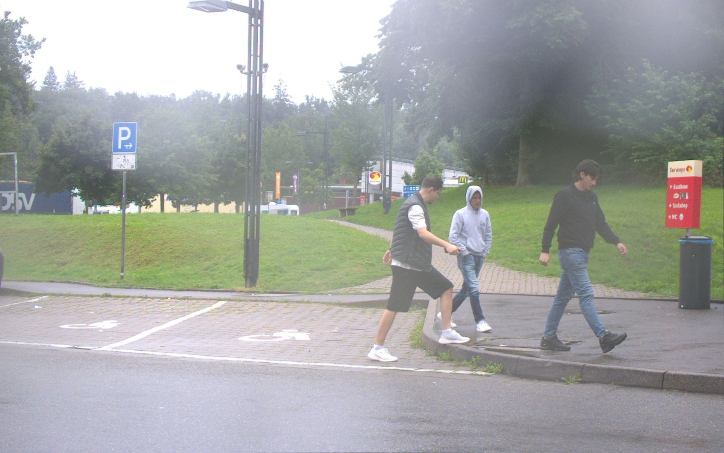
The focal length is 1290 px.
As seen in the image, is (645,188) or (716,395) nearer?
(716,395)

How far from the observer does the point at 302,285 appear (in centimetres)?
2317

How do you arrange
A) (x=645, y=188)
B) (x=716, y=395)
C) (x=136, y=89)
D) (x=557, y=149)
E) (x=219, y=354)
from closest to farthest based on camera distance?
(x=716, y=395) < (x=219, y=354) < (x=136, y=89) < (x=645, y=188) < (x=557, y=149)

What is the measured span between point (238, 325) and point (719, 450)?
9.72 meters

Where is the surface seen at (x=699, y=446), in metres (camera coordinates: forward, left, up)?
(8.47, -2.23, -1.46)

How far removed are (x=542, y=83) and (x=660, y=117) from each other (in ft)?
21.7

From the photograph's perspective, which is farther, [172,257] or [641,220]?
[641,220]

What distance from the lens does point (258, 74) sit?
76.0 ft

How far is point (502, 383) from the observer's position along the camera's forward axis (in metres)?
11.6

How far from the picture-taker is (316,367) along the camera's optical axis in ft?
42.9

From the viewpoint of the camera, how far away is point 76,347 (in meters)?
15.0

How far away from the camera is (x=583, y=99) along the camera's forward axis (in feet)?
153

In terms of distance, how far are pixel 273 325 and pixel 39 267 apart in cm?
1323

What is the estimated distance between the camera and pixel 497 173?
5372cm

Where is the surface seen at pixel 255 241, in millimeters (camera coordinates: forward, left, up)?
(27989, 2251, -422)

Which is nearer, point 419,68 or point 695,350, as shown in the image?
point 695,350

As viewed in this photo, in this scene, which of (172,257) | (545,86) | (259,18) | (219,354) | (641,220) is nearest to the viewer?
(219,354)

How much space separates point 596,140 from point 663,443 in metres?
41.8

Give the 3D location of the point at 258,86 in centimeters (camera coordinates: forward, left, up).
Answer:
(2308, 181, 240)

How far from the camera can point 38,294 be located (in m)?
23.4

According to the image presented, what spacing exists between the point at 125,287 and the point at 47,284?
151 centimetres

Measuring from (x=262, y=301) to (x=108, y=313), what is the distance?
99.3 inches

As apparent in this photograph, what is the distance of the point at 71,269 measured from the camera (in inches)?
1121
